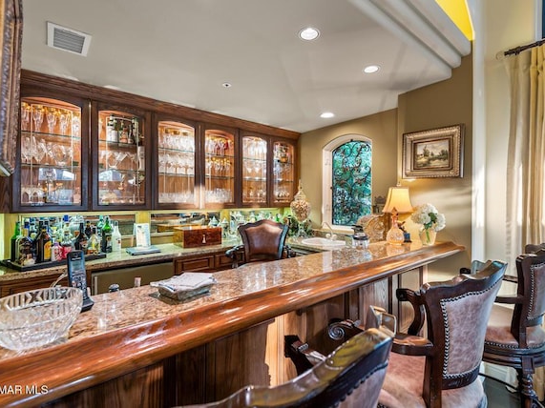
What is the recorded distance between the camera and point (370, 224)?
296cm

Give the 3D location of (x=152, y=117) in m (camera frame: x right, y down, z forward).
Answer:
(-1.32, -0.96, 3.21)

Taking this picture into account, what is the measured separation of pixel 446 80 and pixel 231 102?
7.14ft

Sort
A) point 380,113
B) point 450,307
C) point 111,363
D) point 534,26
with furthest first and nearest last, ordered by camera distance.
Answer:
point 380,113, point 534,26, point 450,307, point 111,363

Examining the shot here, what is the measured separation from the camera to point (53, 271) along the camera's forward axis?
2408mm

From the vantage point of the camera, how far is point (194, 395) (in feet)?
3.54

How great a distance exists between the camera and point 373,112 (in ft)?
11.5

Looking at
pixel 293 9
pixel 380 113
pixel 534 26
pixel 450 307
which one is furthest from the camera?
pixel 380 113

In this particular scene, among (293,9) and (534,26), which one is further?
(534,26)

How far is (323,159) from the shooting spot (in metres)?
4.30

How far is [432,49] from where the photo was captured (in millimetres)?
2215

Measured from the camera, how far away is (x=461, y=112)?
98.2 inches

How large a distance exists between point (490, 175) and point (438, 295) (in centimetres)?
216

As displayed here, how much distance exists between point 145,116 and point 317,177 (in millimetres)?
2477

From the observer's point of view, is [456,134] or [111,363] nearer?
[111,363]

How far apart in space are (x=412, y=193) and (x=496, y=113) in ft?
3.33

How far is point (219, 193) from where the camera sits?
12.4 ft

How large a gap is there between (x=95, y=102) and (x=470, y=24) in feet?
11.7

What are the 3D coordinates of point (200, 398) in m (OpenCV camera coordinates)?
(-0.27, 0.74, 1.09)

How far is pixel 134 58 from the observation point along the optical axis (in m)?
2.23

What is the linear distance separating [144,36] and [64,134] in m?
1.43

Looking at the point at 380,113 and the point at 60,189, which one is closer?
the point at 60,189

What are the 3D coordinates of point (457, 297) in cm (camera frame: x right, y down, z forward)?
(69, 35, 103)
